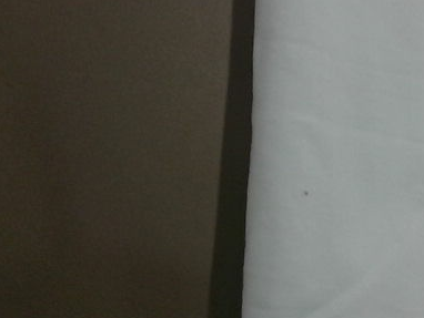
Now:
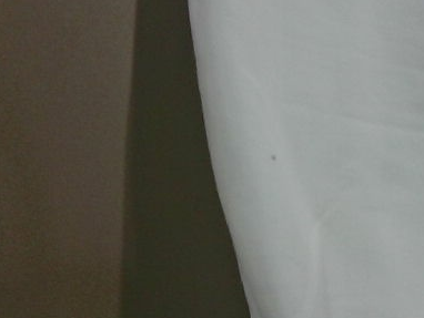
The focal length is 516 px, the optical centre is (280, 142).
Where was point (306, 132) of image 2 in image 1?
[380, 154]
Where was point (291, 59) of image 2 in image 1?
[366, 86]
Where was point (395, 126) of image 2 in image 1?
out of view
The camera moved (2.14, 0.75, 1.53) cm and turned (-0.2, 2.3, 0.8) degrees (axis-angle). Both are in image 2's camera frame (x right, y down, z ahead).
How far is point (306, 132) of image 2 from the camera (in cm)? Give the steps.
In image 1: (380, 154)
Lens distortion: small
With the camera's turn undone = (380, 154) rotated by (0.2, -2.3, -0.8) degrees = (359, 151)
Parallax in x = 359 - 306 = 53 px
Pixels from centre = 359 - 280 = 79 px
Depth = (focal length × move right - pixels from centre × move ahead) / parallax = (516 × 2.14 - 79 × 1.53) / 53 = (1104.24 - 120.87) / 53 = 983.37 / 53 = 18.6 cm
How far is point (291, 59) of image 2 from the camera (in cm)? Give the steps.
In image 1: (366, 86)
Lens distortion: small
With the camera's turn undone = (366, 86) rotated by (0.2, -2.3, -0.8) degrees = (344, 83)
Parallax in x = 344 - 291 = 53 px
Pixels from centre = 344 - 280 = 64 px
Depth = (focal length × move right - pixels from centre × move ahead) / parallax = (516 × 2.14 - 64 × 1.53) / 53 = (1104.24 - 97.92) / 53 = 1006.32 / 53 = 19.0 cm
